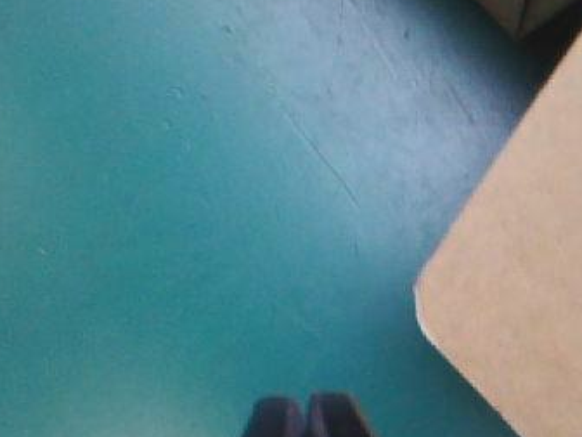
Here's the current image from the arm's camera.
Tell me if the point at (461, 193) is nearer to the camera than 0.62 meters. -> yes
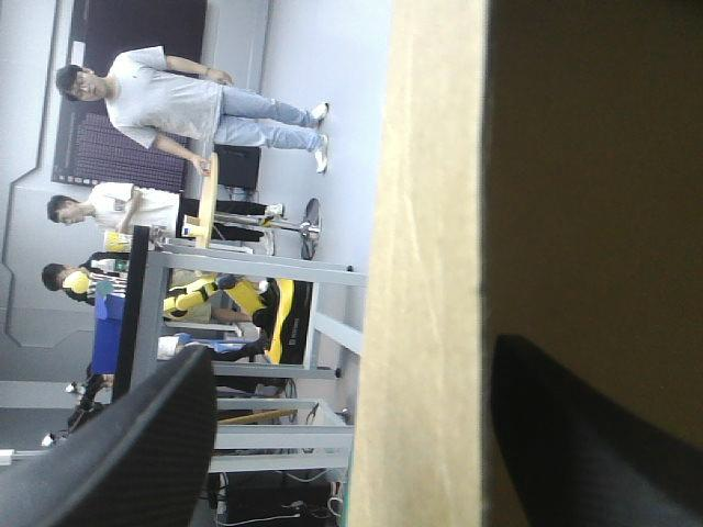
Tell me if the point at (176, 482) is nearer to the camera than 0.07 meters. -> no
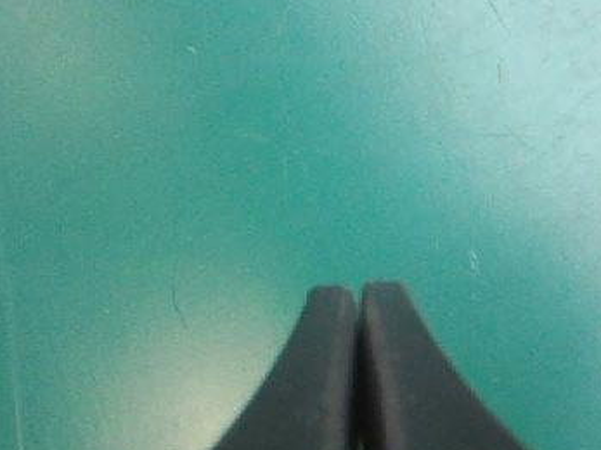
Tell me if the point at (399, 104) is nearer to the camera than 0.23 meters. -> no
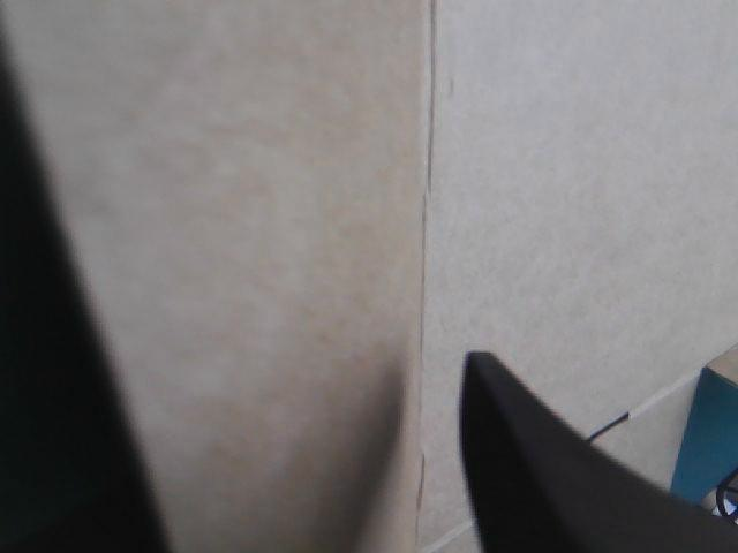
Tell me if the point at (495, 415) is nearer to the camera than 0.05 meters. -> no
